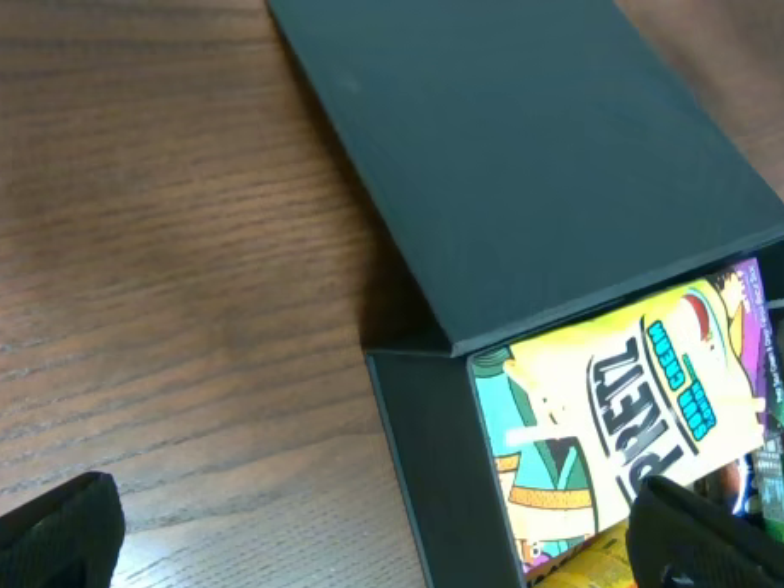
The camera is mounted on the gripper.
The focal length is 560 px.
Question: Where do I need to move, side to side and up and down, to be pointing at the box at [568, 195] (cm)?
Answer: 8.1cm to the right, 1.4cm up

Question: how far till the fingertips are even with the box
Give it in cm.
Answer: approximately 15.3cm

